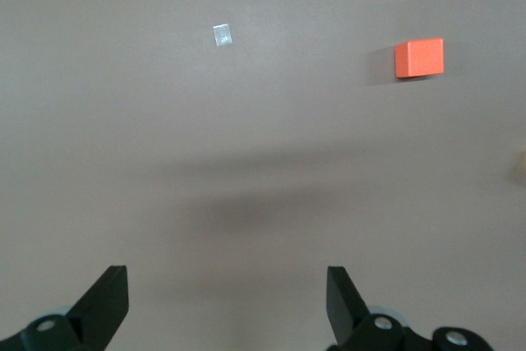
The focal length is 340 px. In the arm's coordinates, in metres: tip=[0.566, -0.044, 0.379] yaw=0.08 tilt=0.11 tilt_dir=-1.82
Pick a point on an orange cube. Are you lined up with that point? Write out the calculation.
Orange cube: at (418, 58)
Going straight down, the gripper lands at: (252, 138)
Gap right in the image ≈ 0.242 m
Gap up in the image ≈ 0.118 m
Image right, in the arm's axes = (cos(yaw), sin(yaw)) = (cos(0.08), sin(0.08)) = (0.997, 0.080)
Image up, in the arm's axes = (-sin(yaw), cos(yaw)) = (-0.080, 0.997)
Move = gap right · image right + gap up · image up = 0.242 · (0.997, 0.080) + 0.118 · (-0.080, 0.997) = (0.232, 0.137) m
Goal = tip + move = (0.566, -0.044) + (0.232, 0.137) = (0.798, 0.093) m
Length of the move = √(0.232² + 0.137²) = 0.269 m
Lined up (within 0.02 m)? 0.269 ≥ 0.02, so no
